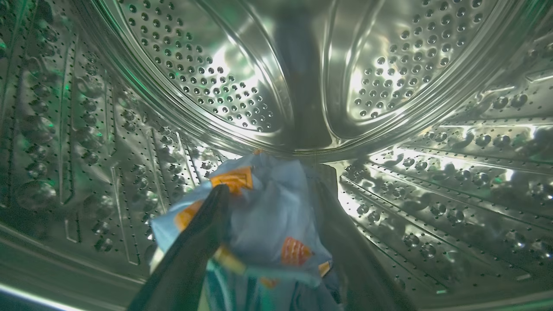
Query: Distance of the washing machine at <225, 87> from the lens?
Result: 298 millimetres.
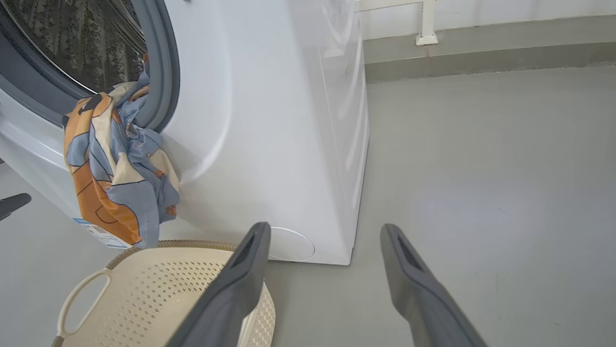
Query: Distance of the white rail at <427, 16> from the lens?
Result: 889 millimetres.
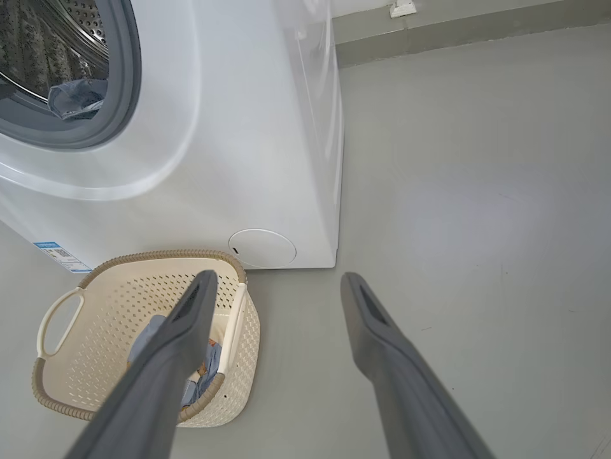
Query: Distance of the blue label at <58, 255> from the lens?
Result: 573 millimetres.
